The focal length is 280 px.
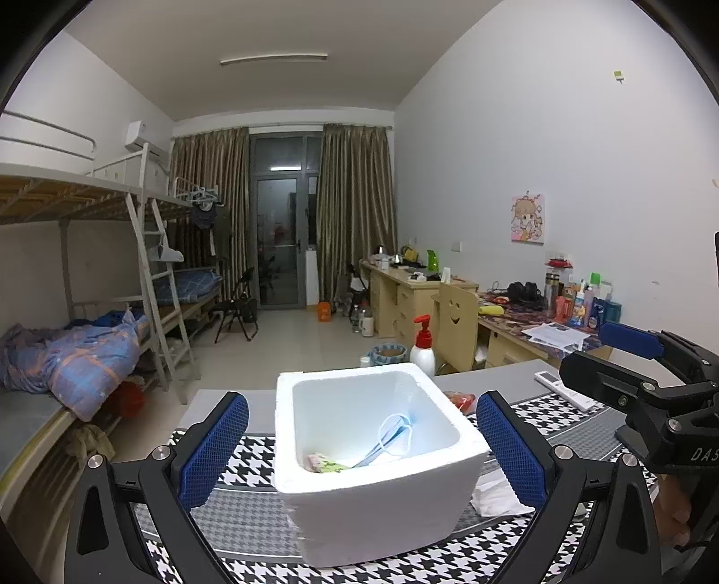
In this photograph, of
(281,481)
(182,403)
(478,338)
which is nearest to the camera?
(281,481)

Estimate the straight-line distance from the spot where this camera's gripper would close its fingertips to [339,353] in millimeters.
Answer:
2445

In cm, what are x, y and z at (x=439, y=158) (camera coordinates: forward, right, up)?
(239.3, 77.9, 154.5)

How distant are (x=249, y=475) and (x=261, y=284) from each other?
12.515 ft

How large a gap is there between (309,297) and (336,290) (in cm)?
44.8

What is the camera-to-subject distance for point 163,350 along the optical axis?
1.46 m

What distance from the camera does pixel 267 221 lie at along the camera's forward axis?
364.5 centimetres

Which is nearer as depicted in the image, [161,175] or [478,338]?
[478,338]

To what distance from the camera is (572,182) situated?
39.87 inches

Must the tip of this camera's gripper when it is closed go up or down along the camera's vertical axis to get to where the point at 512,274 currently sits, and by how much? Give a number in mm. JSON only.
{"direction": "up", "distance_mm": 289}

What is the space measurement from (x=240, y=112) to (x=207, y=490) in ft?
14.67

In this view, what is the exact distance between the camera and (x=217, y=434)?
0.262 ft

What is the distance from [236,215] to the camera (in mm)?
3329

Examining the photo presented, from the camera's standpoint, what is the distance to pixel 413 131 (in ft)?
9.36

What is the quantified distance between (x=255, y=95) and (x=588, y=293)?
161.27 inches

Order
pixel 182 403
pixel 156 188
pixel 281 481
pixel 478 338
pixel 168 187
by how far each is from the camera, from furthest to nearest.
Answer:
pixel 168 187, pixel 156 188, pixel 182 403, pixel 478 338, pixel 281 481

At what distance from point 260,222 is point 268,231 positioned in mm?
182

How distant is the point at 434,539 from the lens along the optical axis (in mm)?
226

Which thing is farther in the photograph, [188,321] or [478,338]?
[188,321]

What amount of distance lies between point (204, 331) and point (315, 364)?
1.64 m

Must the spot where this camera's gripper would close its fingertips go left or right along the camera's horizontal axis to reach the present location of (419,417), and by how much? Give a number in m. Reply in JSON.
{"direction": "right", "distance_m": 0.064}

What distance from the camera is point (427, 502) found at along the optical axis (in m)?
0.19

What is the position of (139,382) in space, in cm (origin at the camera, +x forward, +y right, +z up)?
(150.9, -163.9, -51.4)

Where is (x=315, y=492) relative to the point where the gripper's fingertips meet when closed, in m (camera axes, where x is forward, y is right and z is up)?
(0.026, -0.031, -0.086)

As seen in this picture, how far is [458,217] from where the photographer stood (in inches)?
87.61

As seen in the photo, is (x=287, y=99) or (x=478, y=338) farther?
(x=287, y=99)

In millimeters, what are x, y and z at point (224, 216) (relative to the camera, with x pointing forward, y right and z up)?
(3117, -1774, 1250)
